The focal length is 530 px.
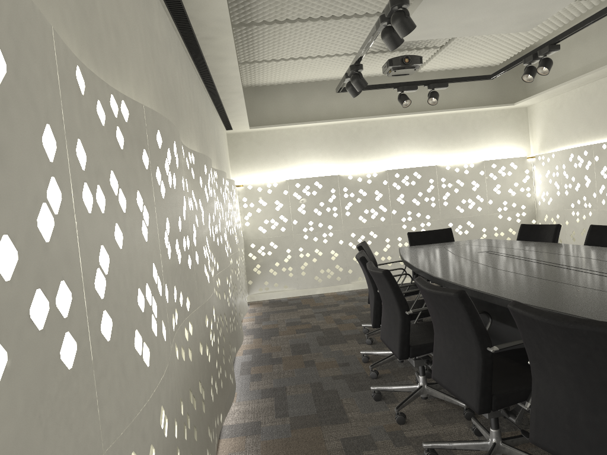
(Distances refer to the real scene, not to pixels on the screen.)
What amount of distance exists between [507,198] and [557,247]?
10.0ft

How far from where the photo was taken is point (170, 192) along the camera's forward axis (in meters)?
1.60

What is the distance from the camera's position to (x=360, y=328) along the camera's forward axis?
4.49m

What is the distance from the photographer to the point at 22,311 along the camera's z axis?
0.60 m

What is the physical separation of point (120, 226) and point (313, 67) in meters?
4.71

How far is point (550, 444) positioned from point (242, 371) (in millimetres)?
2424

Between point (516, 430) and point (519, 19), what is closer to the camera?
point (516, 430)

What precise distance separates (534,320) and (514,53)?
500cm

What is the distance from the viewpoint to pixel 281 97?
6.26 metres

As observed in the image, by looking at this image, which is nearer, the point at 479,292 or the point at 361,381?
the point at 479,292

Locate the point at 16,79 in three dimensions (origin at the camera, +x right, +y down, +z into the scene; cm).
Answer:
(-34, -17, 62)

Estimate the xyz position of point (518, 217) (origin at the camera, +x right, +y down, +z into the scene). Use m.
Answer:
(2.63, -0.12, 6.41)

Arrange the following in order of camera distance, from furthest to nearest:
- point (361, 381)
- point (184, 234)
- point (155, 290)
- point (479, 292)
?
1. point (361, 381)
2. point (479, 292)
3. point (184, 234)
4. point (155, 290)

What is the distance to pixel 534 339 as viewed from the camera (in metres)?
1.53

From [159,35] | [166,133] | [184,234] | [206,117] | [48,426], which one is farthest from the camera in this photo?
[206,117]

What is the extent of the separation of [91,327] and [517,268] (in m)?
2.46

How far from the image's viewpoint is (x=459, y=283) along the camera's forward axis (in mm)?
2513

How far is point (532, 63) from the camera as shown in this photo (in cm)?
411

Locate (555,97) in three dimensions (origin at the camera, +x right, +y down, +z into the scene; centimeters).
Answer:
(281, -145, 586)

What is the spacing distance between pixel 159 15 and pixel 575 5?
3631 mm

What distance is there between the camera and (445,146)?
21.1 feet

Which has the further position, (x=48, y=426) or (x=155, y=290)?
(x=155, y=290)

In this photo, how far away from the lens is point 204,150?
3.41 metres
